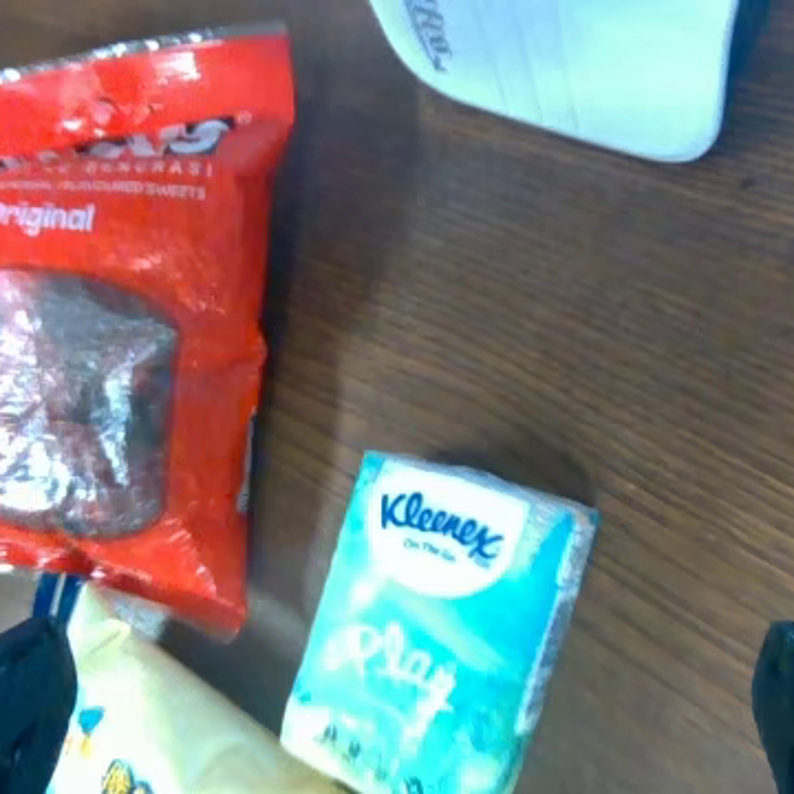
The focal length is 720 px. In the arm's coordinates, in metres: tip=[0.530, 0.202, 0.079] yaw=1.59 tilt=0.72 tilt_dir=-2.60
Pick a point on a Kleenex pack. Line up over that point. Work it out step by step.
Kleenex pack: at (440, 629)
Spot straight below the gripper: (524, 611)
Error right in the image ≈ -0.018 m
Error up in the image ≈ -0.005 m
Image right, in the arm's axes = (cos(yaw), sin(yaw)) = (cos(1.59), sin(1.59)) = (-0.019, 1.000)
Image up, in the arm's axes = (-sin(yaw), cos(yaw)) = (-1.000, -0.019)
Move = error right × image right + error up × image up = -0.018 × (-0.019, 1.000) + (-0.005) × (-1.000, -0.019) = (0.005, -0.018) m
New position = tip + move = (0.530, 0.202) + (0.005, -0.018) = (0.535, 0.184) m
Length of the move = √(0.005² + (-0.018)²) = 0.019 m
Lined up before the move (within 0.02 m)? 0.019 < 0.02, so yes
